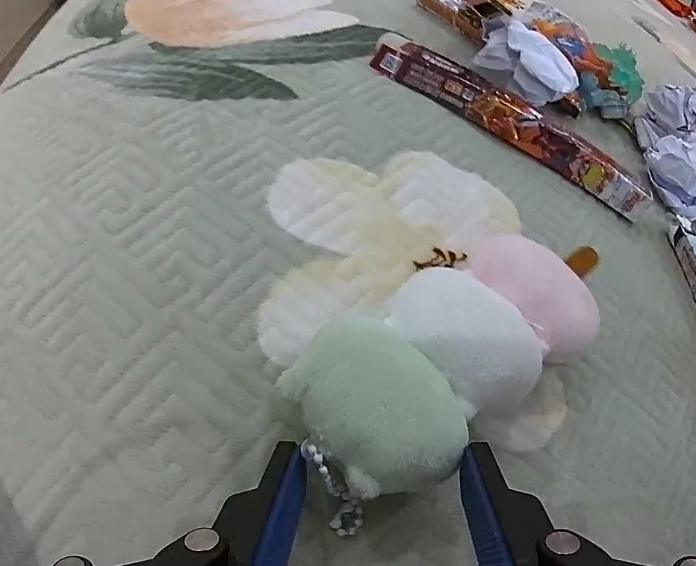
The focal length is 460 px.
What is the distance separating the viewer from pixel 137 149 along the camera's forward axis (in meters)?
0.18

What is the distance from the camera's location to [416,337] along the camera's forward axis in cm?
12.7

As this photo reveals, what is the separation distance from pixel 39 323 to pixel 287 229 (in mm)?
100

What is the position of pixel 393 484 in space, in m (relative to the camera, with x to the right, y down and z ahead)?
(0.011, 0.052, 0.112)

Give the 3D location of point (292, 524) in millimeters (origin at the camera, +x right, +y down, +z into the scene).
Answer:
(-14, 55, 94)

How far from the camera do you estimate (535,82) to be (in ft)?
0.77

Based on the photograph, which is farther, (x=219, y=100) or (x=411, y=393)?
(x=219, y=100)

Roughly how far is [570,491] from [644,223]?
0.566ft

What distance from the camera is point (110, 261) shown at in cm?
15.3

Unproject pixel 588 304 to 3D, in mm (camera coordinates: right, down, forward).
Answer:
(86, 6, 149)

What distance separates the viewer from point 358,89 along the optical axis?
23.3 centimetres

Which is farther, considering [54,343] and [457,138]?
[457,138]

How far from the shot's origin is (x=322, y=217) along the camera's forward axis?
0.590 ft

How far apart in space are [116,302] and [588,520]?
184 millimetres

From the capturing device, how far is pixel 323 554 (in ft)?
0.38

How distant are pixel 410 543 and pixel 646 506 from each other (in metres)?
0.10

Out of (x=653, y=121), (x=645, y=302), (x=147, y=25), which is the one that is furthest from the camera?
(x=653, y=121)

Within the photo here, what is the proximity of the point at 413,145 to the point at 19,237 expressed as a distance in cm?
18.3

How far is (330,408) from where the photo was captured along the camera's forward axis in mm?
115

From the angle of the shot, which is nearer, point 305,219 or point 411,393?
point 411,393

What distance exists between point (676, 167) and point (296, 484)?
0.913 feet

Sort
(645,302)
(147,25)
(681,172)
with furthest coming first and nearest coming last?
(147,25) → (681,172) → (645,302)

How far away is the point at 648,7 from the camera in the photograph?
0.75m
